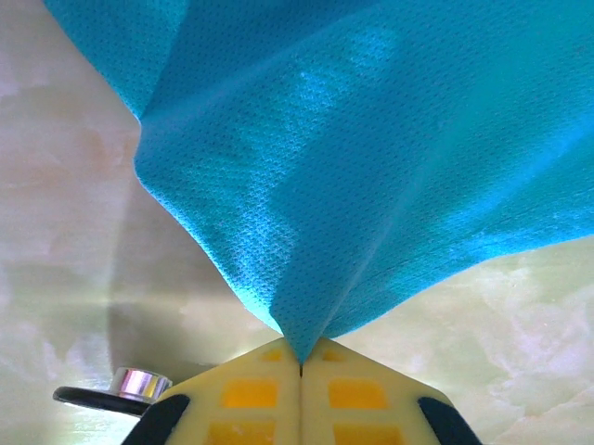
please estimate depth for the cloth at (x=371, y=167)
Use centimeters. Roughly 8.8 cm.
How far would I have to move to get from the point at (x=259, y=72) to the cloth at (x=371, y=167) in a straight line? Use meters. I'd say 0.034 m.
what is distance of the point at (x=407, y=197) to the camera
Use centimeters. The point at (x=407, y=197) sits about 9.1 cm away.
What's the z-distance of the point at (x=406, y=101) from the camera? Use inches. 3.3 in or so.
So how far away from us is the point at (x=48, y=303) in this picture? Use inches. Maybe 4.5 in.
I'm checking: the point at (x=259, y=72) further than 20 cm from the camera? No
